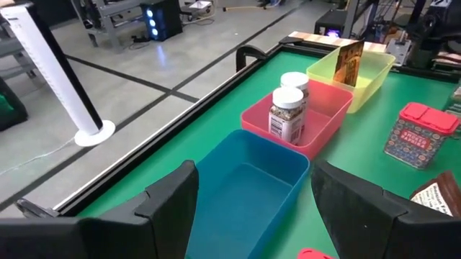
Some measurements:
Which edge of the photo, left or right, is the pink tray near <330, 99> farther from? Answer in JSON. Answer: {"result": "left"}
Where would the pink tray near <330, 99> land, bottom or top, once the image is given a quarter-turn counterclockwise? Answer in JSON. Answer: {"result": "top"}
